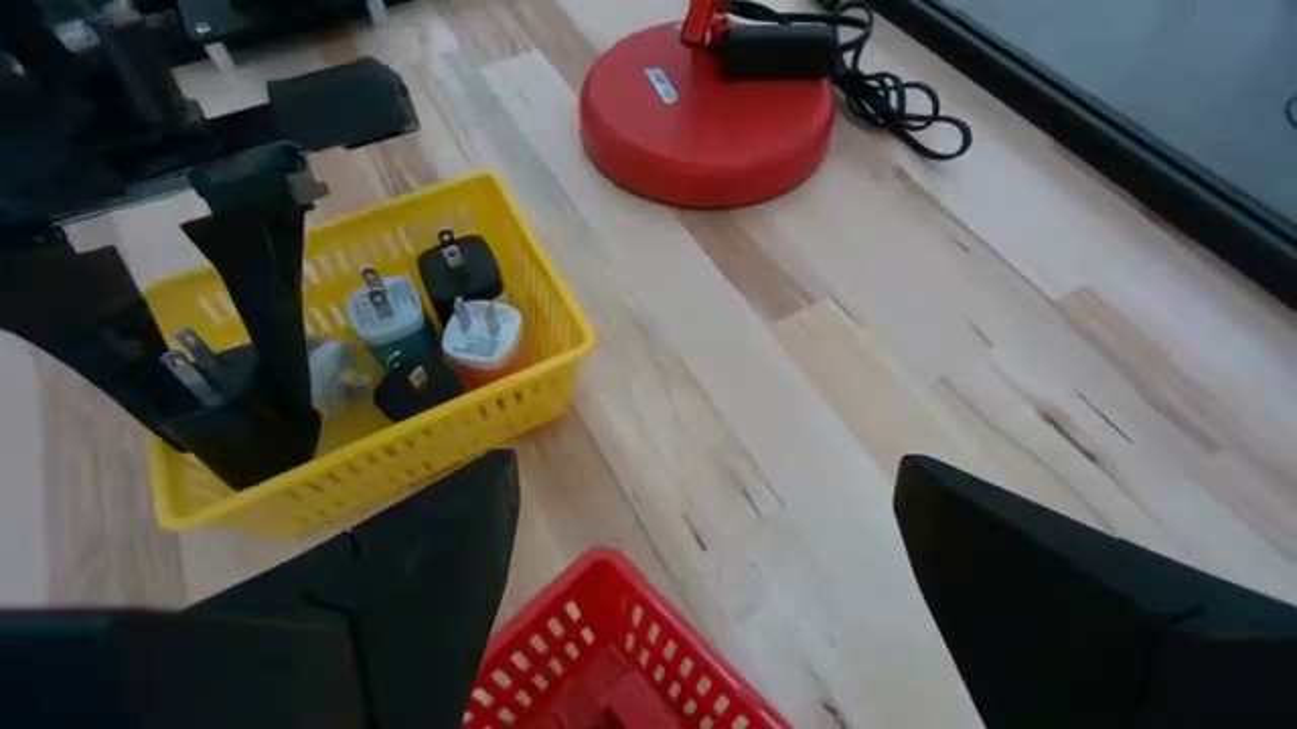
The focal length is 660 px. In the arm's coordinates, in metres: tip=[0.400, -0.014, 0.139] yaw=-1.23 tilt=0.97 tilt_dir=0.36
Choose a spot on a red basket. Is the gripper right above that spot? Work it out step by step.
Red basket: at (606, 659)
Where the gripper would land: (694, 624)
Error right in the image: about -0.029 m
Error up in the image: about 0.002 m
Image right, in the arm's axes = (cos(yaw), sin(yaw)) = (cos(-1.23), sin(-1.23)) = (0.334, -0.942)
Image up, in the arm's axes = (-sin(yaw), cos(yaw)) = (0.942, 0.334)
Move = error right * image right + error up * image up = -0.029 * (0.334, -0.942) + 0.002 * (0.942, 0.334) = (-0.008, 0.028) m
Goal = tip + move = (0.400, -0.014) + (-0.008, 0.028) = (0.392, 0.014) m
Distance to move = sqrt((-0.008)^2 + 0.028^2) = 0.029 m
Lined up (within 0.02 m)? 0.029 >= 0.02, so no
